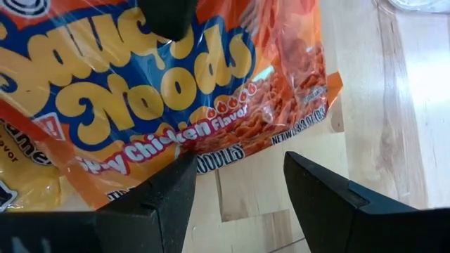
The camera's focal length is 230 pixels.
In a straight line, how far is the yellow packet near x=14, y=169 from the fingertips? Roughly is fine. 4in
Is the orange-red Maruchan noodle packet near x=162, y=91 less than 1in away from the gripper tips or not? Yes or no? No
